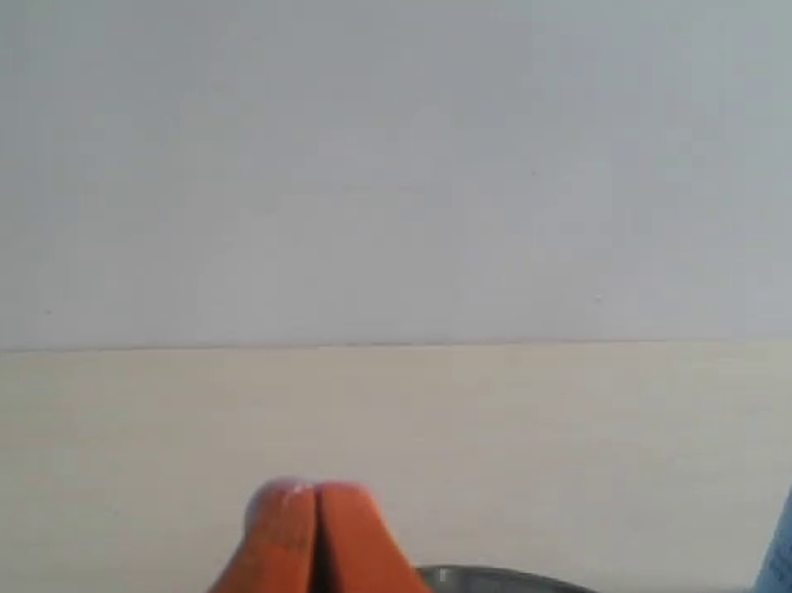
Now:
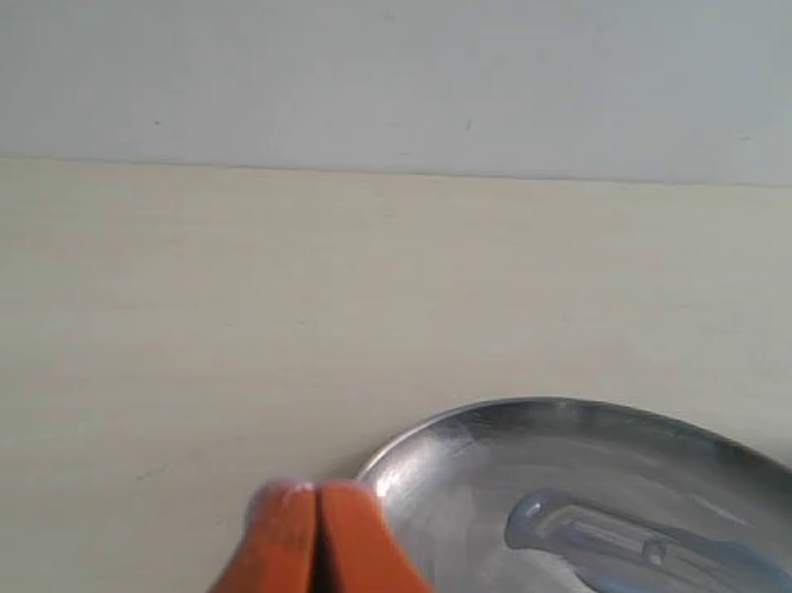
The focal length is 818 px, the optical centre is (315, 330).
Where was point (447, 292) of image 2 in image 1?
[336, 463]
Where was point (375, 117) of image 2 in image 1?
[261, 298]
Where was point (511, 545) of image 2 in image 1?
out of view
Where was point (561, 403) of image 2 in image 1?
[441, 571]
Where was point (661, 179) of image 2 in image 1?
[527, 341]
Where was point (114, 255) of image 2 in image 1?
[2, 450]
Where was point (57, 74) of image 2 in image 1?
out of view
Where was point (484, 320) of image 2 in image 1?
[372, 490]
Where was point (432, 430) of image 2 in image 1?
out of view
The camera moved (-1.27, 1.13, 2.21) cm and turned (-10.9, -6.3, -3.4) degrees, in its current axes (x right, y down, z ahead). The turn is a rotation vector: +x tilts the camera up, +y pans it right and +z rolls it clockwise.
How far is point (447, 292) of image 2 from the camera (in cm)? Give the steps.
Same point in image 1: (336, 463)
Lens distortion: small
With the camera's turn undone = (336, 463) rotated by (10.9, 6.3, 3.4) degrees = (423, 310)
Parallax in x = 423 − 447 = -24 px
Pixels from centre = 423 − 315 = 108 px
Depth = (focal length × move right − pixels from centre × move ahead) ÷ parallax = (818 × (-1.27) − 108 × 2.21) ÷ (-24) = (-1038.86 − 238.68) ÷ (-24) = -1277.54 ÷ (-24) = 53.2 cm
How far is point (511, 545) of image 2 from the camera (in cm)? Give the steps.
Same point in image 1: out of view, so can't triangulate
Depth by eye ≈ 35.8 cm
